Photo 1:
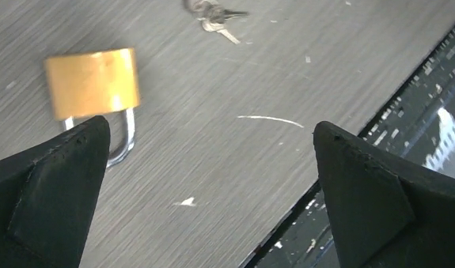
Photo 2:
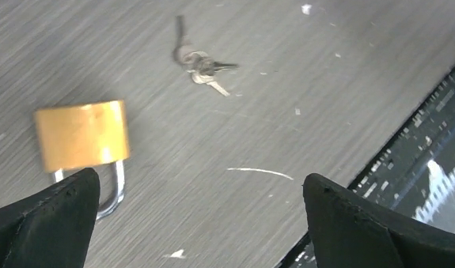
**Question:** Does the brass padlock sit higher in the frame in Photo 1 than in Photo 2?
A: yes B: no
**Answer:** A

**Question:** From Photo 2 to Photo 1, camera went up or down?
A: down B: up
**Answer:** A

